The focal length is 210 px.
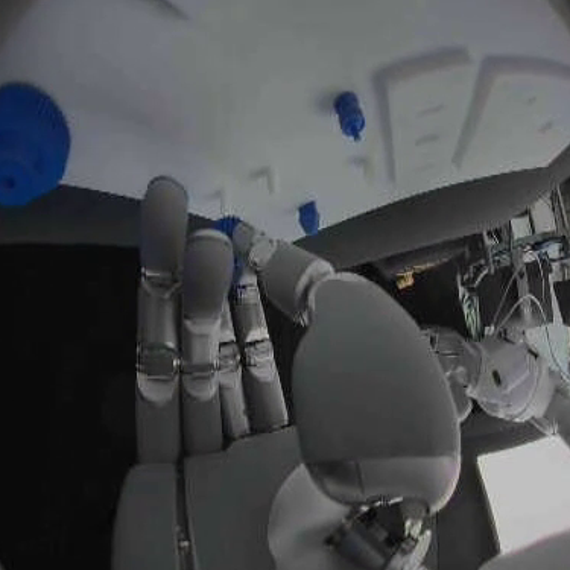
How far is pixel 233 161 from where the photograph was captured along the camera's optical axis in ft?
0.409

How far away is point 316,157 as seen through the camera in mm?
136

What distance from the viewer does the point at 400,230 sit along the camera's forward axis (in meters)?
0.350

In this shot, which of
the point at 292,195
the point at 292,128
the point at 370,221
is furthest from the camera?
the point at 370,221

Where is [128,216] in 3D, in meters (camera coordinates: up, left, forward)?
(0.051, 0.135, 0.144)

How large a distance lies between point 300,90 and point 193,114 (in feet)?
0.173

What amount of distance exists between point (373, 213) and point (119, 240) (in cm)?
31.1

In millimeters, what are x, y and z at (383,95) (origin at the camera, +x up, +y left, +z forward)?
(84, -52, 87)

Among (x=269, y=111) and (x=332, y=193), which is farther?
(x=332, y=193)

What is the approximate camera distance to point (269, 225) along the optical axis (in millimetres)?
231

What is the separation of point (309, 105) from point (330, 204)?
0.120 m

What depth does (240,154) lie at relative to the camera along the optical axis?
0.393 ft

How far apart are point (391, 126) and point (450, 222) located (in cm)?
35.3

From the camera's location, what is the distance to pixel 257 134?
0.108m

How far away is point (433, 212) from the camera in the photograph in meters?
0.273

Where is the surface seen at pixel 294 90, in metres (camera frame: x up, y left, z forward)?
(0.077, -0.004, 0.085)

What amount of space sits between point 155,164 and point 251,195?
3.18 inches

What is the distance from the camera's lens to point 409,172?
0.153 m

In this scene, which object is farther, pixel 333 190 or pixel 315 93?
pixel 333 190

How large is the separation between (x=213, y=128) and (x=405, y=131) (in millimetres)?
115

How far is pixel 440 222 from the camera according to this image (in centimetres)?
32.3

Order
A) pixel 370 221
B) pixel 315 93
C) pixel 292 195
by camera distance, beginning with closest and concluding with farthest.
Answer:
pixel 315 93
pixel 292 195
pixel 370 221
